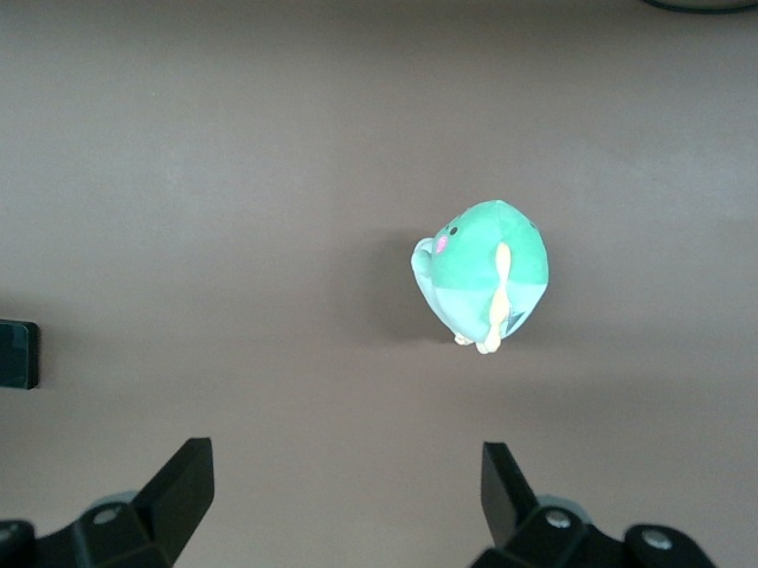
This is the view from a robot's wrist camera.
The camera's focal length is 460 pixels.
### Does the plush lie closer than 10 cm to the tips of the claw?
no

